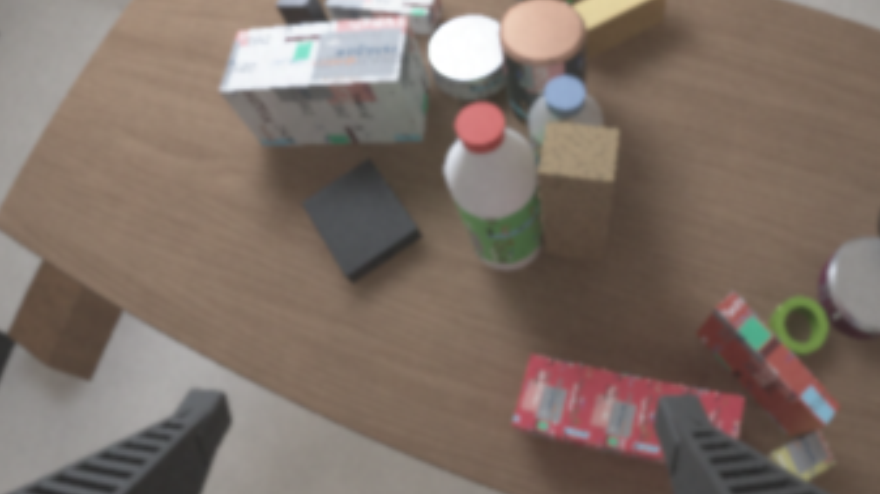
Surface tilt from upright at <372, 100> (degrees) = 0
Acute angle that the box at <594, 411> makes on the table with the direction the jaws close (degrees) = 16
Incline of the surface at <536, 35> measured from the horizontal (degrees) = 0
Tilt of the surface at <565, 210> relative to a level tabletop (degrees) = 90
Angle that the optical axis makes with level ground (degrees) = 66
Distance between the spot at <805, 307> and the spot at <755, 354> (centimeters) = 10
